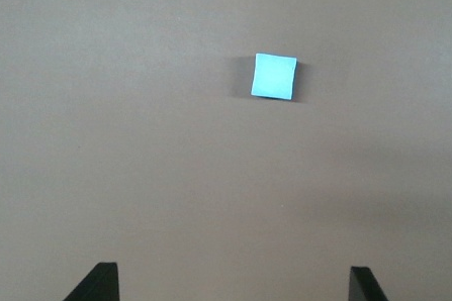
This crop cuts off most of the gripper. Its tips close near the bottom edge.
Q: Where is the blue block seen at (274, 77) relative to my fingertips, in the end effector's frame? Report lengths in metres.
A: Right: 0.032 metres, up: 0.119 metres, forward: 0.424 metres.
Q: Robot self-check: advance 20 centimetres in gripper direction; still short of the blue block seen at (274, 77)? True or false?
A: True.
